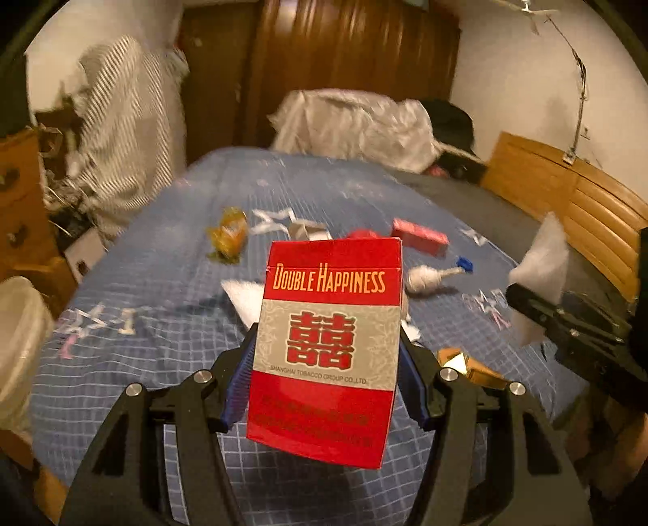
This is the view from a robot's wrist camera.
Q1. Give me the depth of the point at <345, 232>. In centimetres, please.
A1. 51.0 centimetres

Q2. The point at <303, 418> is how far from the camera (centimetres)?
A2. 8.5 centimetres

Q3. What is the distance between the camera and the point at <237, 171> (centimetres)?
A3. 77.2 centimetres

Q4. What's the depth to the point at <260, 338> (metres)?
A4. 0.097 metres

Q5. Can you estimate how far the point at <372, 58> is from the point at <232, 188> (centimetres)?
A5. 198.8 centimetres

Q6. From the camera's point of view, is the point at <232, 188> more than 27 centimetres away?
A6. yes

